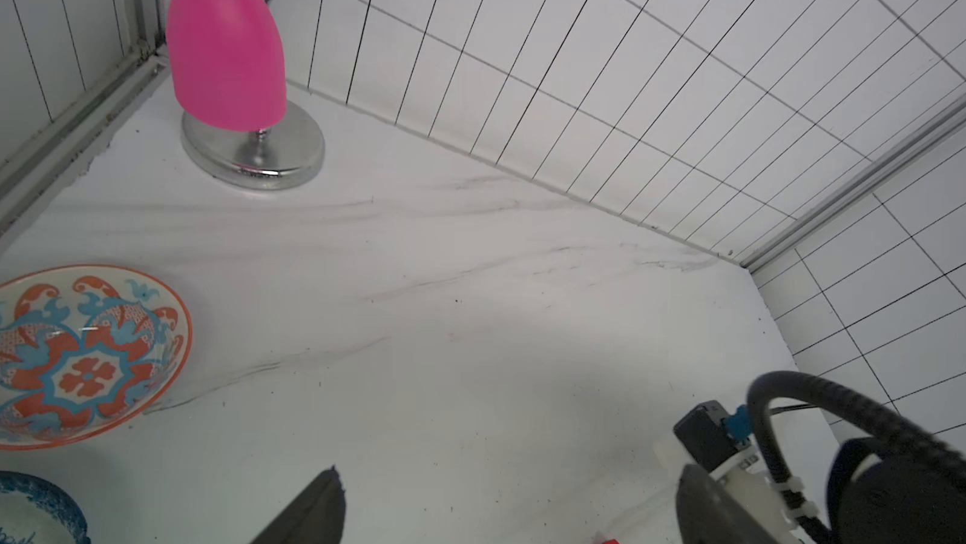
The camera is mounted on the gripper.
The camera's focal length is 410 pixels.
distance left right from fingers to the blue-and-white dish at (x=16, y=540)?
Something like 27.3 centimeters to the left.
distance left right from fingers to the orange-patterned bowl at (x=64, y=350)?
Something like 30.9 centimeters to the left.
Could you estimate how far the blue-and-white dish at (x=16, y=540) is from the camera?
That's 23.3 centimeters.
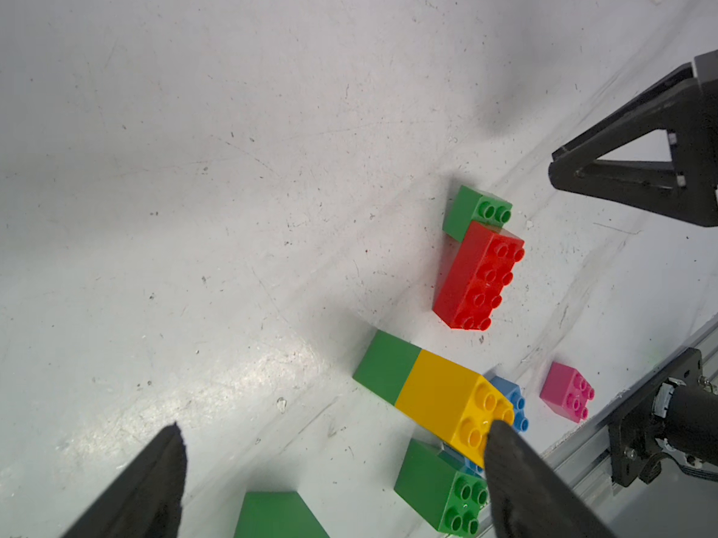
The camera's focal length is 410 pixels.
distance left right from fingers to the small green studded cube at (x=475, y=207)?
Something like 10.2 centimeters to the right.
distance left right from fingers to the yellow lego brick?
Something like 6.1 centimeters to the right.
Could you estimate how far the attached green cube at (x=390, y=359) is from the camera?
That's 22.8 centimeters.
